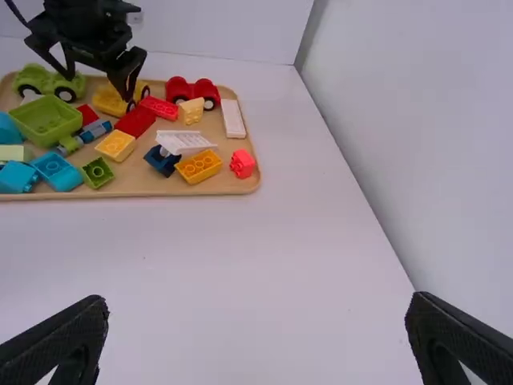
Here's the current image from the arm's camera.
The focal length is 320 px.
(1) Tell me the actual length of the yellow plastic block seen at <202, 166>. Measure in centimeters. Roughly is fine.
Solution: 6 cm
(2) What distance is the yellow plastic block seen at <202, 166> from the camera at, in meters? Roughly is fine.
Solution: 0.45 m
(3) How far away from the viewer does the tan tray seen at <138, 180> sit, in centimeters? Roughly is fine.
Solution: 43 cm
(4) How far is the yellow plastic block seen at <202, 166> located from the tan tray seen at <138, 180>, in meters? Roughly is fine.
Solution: 0.09 m
